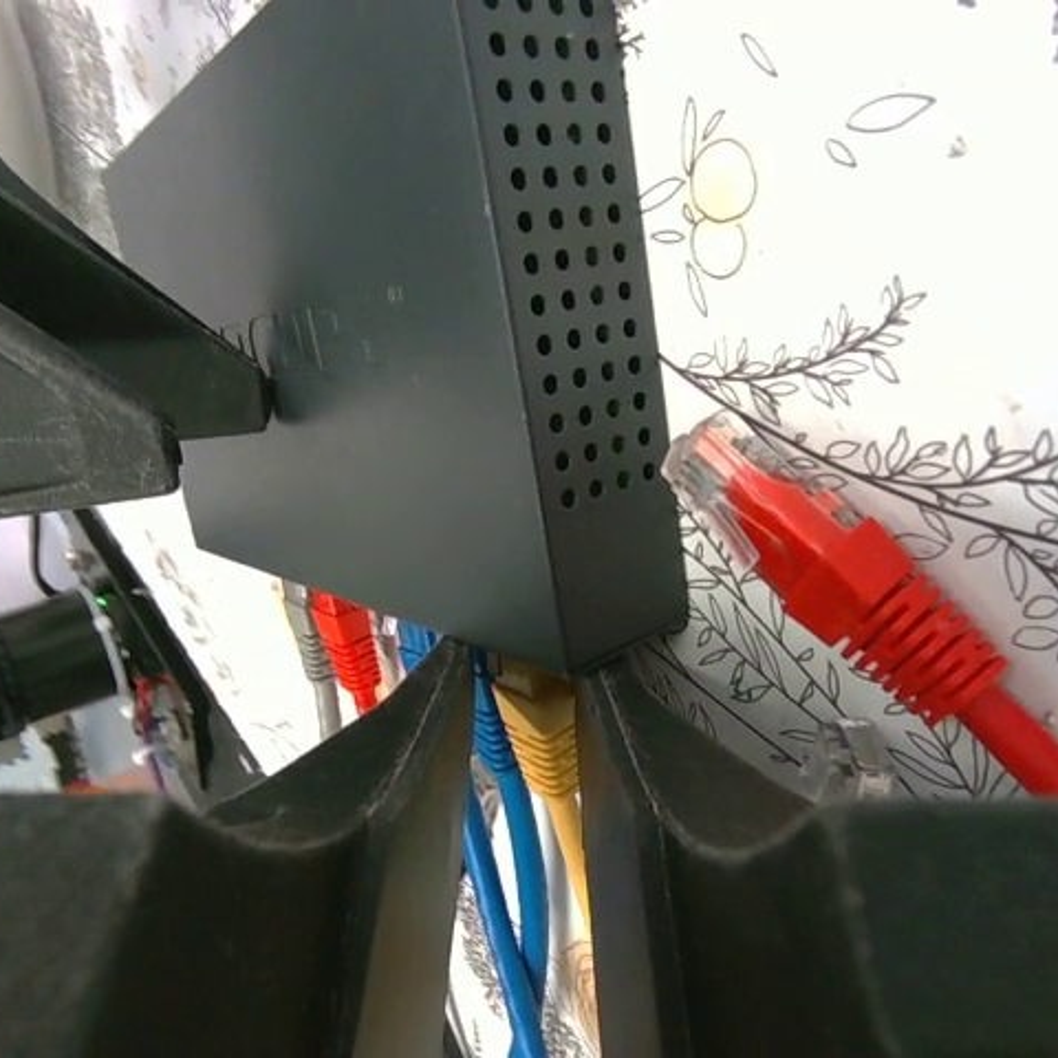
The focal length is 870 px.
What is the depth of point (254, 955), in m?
0.045
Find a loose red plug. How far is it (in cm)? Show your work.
Location: (796, 541)
Edge pixels: (850, 657), (931, 576)
Span in pixels = sqrt((931 - 850)**2 + (657 - 576)**2) = 115 px
Real span ~ 1.3 cm
Depth = focal length * real span / span in pixels = 870 * 1.3 / 115 = 9.8 cm
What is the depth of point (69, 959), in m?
0.031
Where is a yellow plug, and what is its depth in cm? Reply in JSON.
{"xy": [536, 750], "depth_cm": 15.0}
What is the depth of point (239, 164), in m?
0.154
